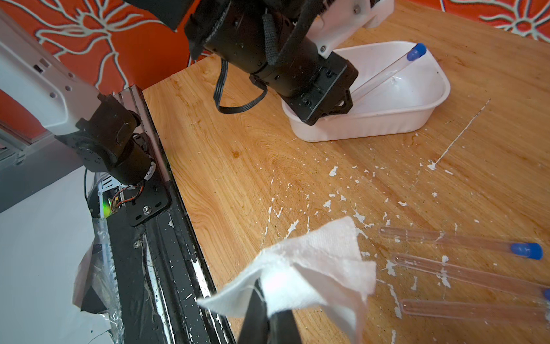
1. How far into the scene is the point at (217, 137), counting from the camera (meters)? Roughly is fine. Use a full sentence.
The point at (217, 137) has a depth from the camera of 0.44m.
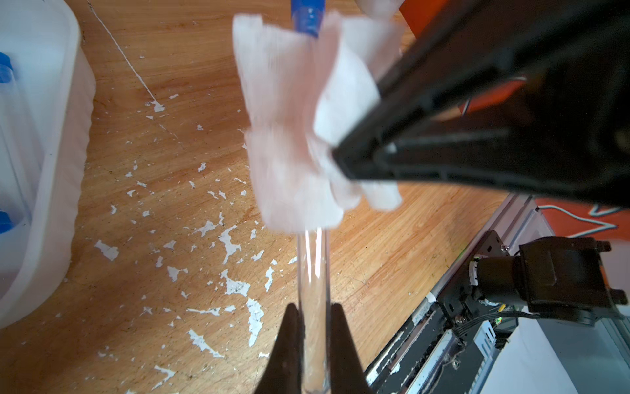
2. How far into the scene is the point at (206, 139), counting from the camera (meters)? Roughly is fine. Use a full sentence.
The point at (206, 139) has a depth from the camera of 0.25m.
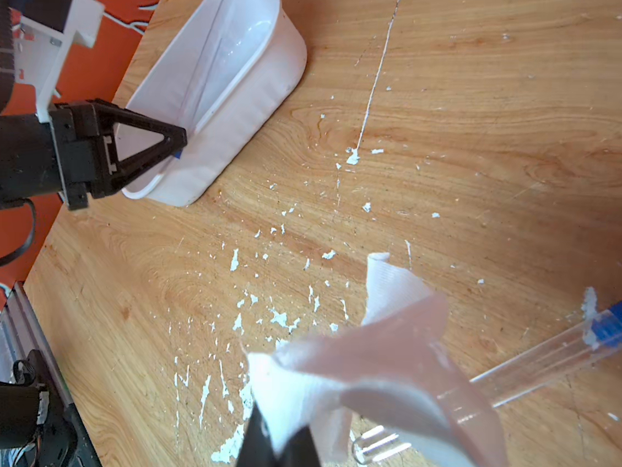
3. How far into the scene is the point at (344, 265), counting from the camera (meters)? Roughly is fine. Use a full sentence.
The point at (344, 265) has a depth from the camera of 0.28m.
